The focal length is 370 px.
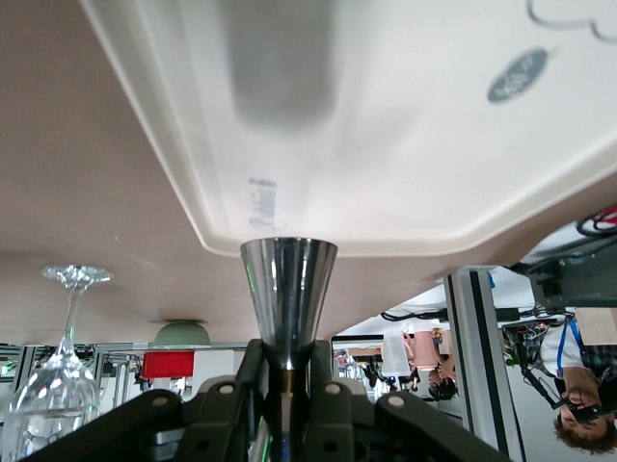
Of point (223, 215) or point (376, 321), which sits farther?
point (376, 321)

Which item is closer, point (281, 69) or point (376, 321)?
point (281, 69)

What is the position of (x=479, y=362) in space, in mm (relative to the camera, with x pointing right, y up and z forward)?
(176, -134, 390)

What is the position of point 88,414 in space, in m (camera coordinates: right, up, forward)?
(-0.222, -0.178, 0.368)

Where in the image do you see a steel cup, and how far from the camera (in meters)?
(288,298), 0.139 meters

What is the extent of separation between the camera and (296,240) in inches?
5.44

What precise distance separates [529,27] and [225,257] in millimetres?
306

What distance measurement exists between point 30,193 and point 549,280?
19.32 inches

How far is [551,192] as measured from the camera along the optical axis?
224 mm

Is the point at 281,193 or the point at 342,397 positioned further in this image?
the point at 281,193

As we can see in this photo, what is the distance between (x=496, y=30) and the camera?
12.1 centimetres

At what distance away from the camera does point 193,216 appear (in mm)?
232

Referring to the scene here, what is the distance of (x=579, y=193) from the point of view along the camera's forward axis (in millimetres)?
252

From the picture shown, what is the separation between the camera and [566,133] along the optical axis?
180mm

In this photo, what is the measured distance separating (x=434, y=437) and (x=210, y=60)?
134 millimetres

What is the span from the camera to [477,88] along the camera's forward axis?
0.147 m

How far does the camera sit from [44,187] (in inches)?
8.53

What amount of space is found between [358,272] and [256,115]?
321 millimetres
